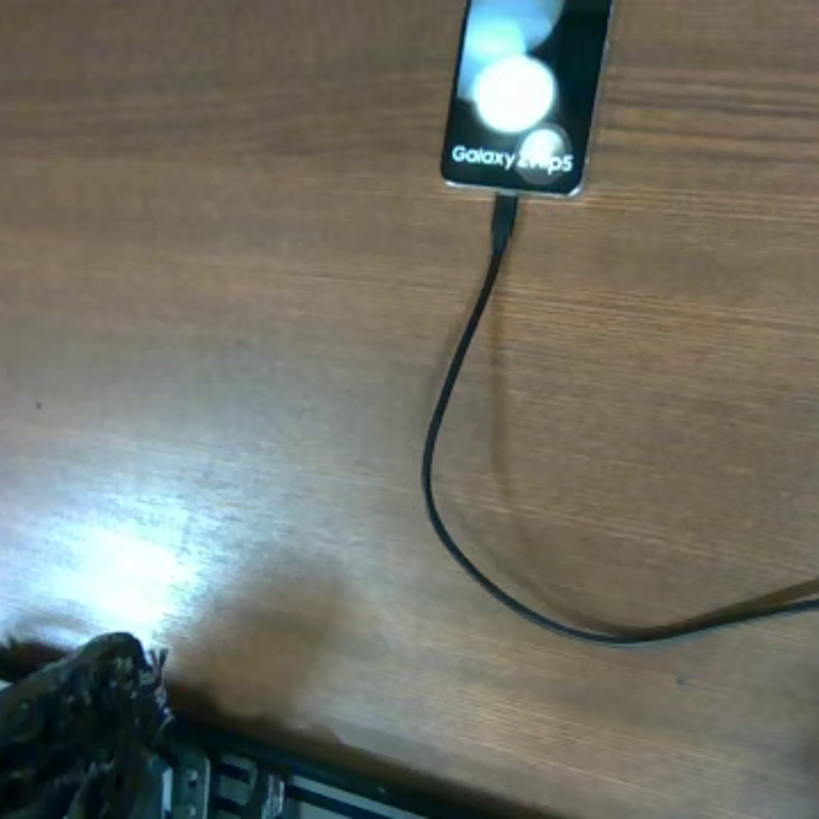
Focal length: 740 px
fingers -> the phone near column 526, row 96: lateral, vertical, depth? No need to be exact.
Right by 0in, up by 2in, forward by 12in
